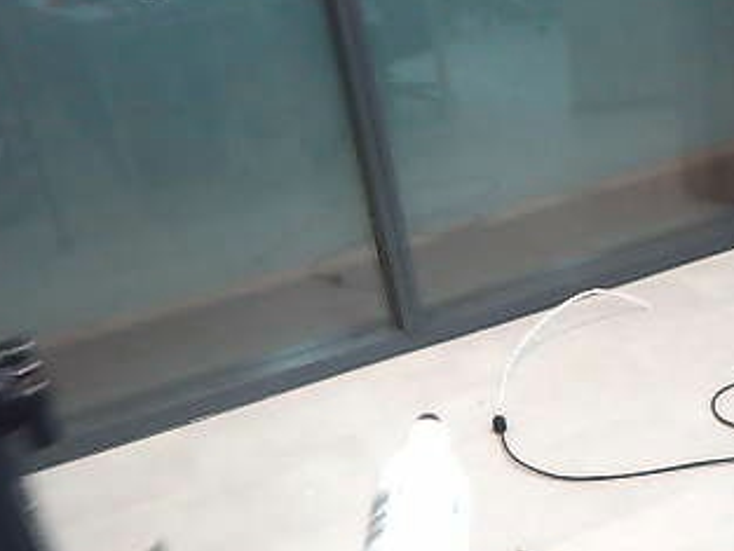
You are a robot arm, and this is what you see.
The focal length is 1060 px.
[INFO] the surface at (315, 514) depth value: 188.3 cm
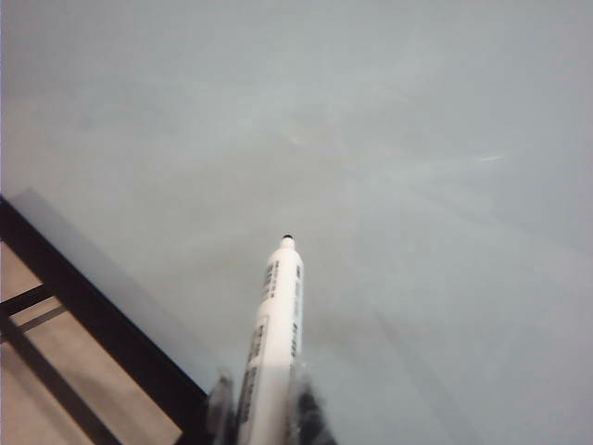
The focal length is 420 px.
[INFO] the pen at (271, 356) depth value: 11.6 cm
